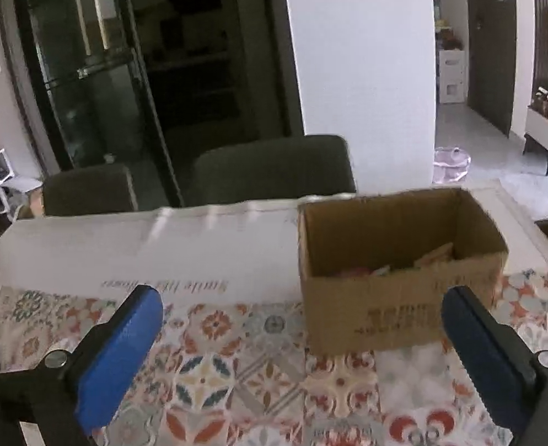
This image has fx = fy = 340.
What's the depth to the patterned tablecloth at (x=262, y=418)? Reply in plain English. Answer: The range from the camera to the patterned tablecloth at (x=262, y=418) is 0.36 m.
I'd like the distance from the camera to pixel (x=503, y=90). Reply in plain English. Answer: The distance from the camera to pixel (x=503, y=90) is 2.26 m.
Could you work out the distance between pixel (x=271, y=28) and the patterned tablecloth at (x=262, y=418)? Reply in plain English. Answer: The distance separating pixel (x=271, y=28) and the patterned tablecloth at (x=262, y=418) is roughly 1.36 m.
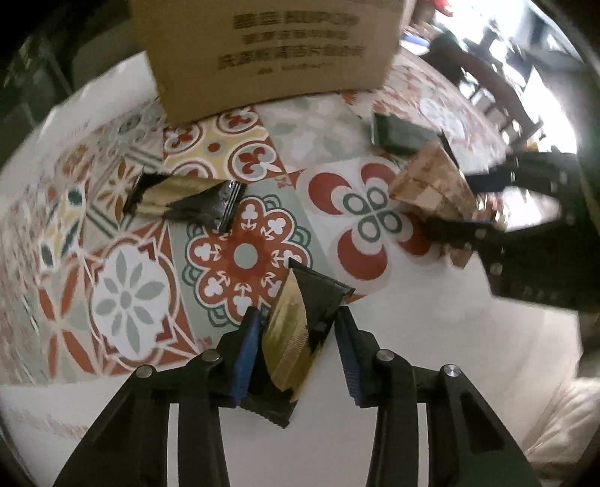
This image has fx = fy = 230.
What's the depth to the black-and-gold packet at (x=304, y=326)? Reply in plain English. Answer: The range from the camera to the black-and-gold packet at (x=304, y=326) is 0.11 m.
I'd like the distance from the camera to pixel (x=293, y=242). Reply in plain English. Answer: The distance from the camera to pixel (x=293, y=242) is 0.14 m.
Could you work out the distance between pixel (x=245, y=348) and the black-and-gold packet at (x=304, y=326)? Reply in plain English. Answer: The distance separating pixel (x=245, y=348) and the black-and-gold packet at (x=304, y=326) is roughly 0.04 m.
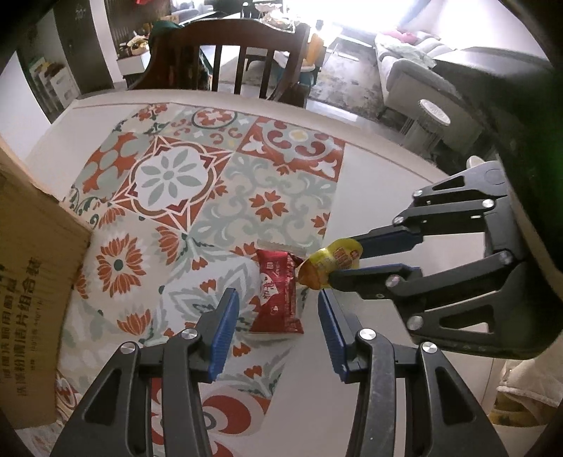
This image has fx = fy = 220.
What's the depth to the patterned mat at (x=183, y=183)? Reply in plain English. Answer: The range from the camera to the patterned mat at (x=183, y=183) is 0.17 m.
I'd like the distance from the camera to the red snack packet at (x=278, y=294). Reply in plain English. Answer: The distance from the camera to the red snack packet at (x=278, y=294) is 0.13 m.
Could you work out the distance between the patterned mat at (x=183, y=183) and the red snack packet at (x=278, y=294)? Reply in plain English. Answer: The distance separating the patterned mat at (x=183, y=183) and the red snack packet at (x=278, y=294) is roughly 0.12 m.
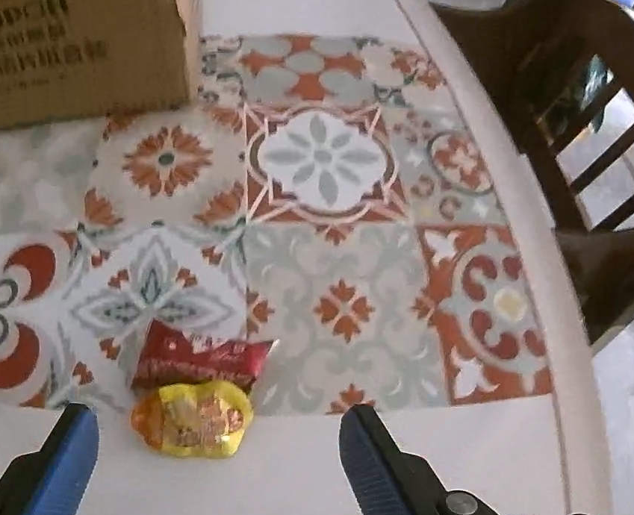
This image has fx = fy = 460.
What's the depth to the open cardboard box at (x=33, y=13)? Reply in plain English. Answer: The range from the camera to the open cardboard box at (x=33, y=13) is 0.19 m.
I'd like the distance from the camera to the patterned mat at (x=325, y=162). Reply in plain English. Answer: The distance from the camera to the patterned mat at (x=325, y=162) is 0.26 m.
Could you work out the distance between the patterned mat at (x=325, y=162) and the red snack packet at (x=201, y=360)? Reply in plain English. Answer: The distance separating the patterned mat at (x=325, y=162) and the red snack packet at (x=201, y=360) is roughly 0.14 m.
